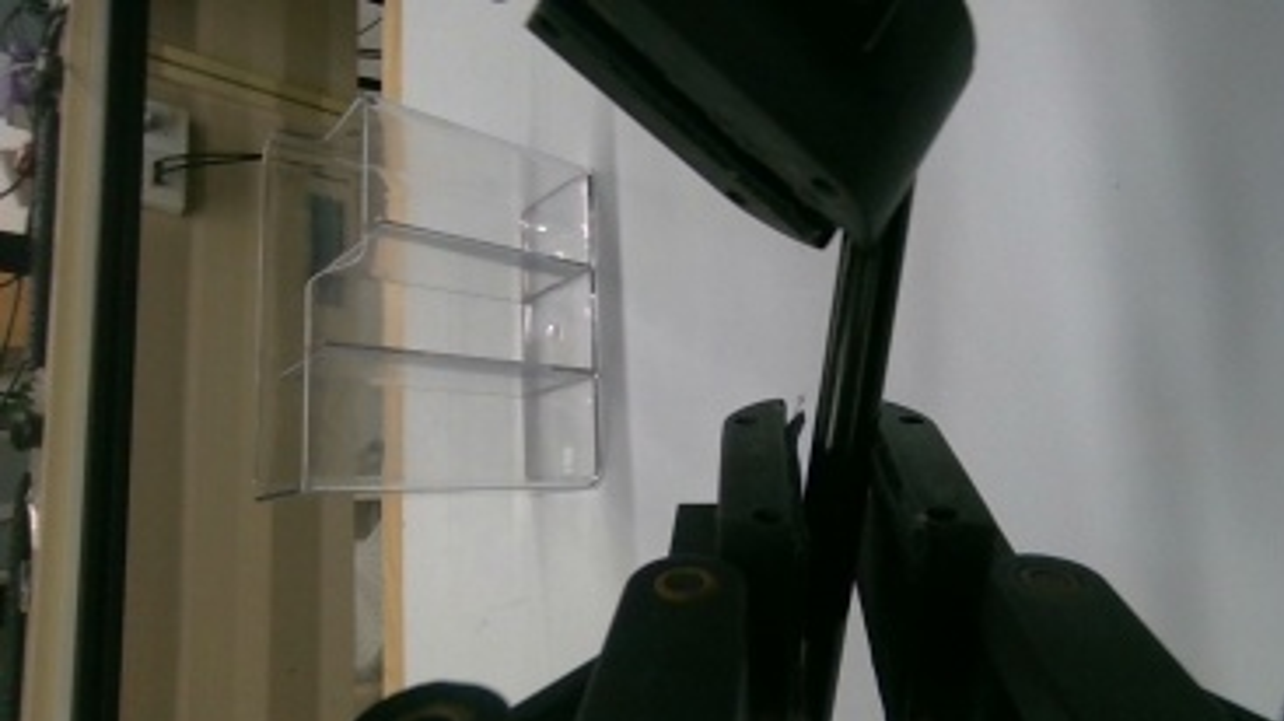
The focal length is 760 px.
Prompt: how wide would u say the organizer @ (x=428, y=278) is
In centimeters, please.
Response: 11.6 centimeters

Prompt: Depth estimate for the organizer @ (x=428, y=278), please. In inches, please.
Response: 9.7 inches

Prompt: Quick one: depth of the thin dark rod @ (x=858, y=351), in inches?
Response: 3.1 inches

